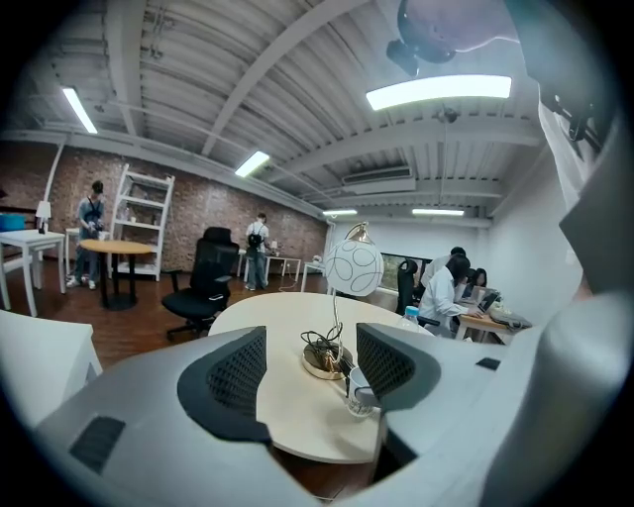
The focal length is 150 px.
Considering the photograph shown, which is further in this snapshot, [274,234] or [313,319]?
[274,234]

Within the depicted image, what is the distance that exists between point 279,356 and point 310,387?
0.137m

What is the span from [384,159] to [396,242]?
10.948 ft

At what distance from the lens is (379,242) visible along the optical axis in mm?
5505

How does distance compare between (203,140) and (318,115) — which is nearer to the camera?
(318,115)

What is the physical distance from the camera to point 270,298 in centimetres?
85.0

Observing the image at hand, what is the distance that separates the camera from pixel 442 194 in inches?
106.15

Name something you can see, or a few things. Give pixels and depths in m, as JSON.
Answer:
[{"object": "lamp", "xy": [354, 269], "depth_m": 0.294}]

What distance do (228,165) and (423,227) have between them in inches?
248.55

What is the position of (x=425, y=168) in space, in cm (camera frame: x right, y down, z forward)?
(234.4, -173.2, 249.7)

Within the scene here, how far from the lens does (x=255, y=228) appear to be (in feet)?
10.585

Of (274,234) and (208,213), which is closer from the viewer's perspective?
(208,213)

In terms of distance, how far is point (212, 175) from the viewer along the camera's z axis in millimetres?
3108

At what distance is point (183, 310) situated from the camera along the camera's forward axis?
3.131ft

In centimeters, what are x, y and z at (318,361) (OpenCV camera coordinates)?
(1.2, 30.8, 35.9)

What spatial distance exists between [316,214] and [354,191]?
8.284 ft

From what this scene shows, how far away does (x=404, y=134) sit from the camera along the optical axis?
1580 millimetres

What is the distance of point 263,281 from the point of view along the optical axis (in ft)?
11.577
